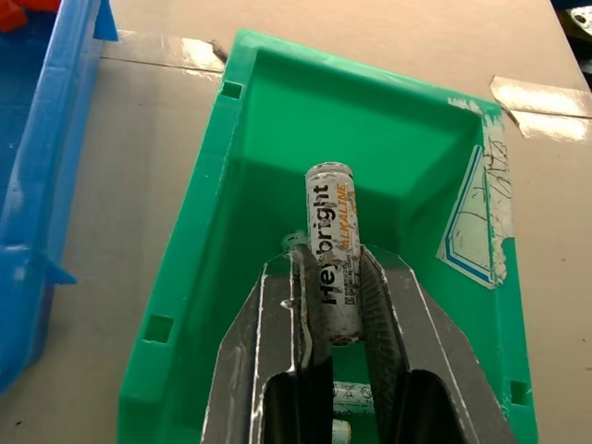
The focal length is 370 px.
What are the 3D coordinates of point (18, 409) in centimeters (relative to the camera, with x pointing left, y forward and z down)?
(10.5, 13.9, 7.2)

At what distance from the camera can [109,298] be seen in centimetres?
16.5

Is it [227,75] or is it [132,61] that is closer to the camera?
[227,75]

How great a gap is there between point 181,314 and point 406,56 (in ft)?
0.909

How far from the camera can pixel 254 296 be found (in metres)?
0.071

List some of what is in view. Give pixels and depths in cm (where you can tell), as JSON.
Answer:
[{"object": "green bin", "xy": [232, 223]}, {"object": "Heybright alkaline battery", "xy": [333, 251], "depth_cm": 9.5}]

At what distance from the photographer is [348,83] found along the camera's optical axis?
0.151 m

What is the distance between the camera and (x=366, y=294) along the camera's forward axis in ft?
0.281

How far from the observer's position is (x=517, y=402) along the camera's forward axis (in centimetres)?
10.8

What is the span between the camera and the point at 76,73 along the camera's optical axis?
5.53 inches

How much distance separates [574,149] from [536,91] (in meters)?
0.060

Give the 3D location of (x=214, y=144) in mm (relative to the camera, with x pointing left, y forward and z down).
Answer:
(26, 123, -26)

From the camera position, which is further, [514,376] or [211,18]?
[211,18]

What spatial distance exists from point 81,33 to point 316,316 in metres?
0.153

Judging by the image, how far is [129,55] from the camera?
23.2 cm

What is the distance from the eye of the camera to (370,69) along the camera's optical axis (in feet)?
0.500

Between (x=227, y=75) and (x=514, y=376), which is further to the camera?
(x=227, y=75)

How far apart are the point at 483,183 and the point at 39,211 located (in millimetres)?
157
